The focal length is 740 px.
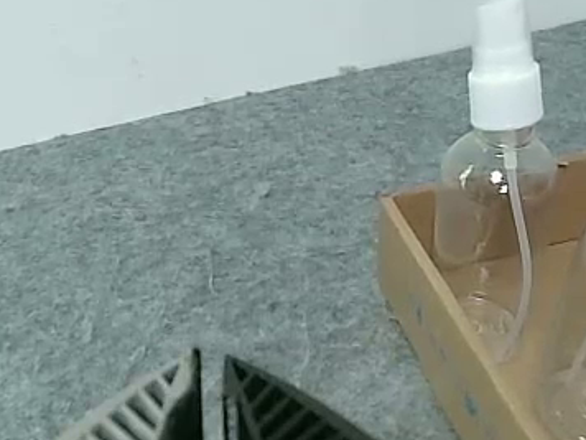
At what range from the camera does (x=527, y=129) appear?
24.7 centimetres

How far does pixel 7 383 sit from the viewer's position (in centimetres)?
33.2

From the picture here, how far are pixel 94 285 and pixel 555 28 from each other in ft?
1.191

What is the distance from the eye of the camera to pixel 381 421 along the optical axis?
0.306 meters

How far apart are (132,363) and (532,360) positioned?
0.582ft

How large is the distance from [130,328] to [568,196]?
0.216 meters

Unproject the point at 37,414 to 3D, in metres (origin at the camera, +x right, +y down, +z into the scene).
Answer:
(-0.111, 0.084, 0.318)

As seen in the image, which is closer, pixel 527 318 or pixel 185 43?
pixel 527 318

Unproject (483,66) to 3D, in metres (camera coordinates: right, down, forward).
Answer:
(0.060, -0.048, 0.237)

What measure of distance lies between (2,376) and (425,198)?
0.208 metres

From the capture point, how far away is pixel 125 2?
440mm

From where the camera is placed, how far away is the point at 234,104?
1.588ft

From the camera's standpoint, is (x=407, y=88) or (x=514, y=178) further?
(x=407, y=88)

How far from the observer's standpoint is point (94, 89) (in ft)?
1.545

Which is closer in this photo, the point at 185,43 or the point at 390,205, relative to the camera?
the point at 390,205

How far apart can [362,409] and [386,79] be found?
0.823ft

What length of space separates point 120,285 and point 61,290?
1.18 inches

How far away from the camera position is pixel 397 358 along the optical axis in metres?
0.328

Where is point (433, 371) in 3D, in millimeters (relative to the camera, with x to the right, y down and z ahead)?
(58, 63, 307)

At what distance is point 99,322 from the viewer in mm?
356

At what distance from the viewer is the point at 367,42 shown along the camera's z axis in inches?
19.66
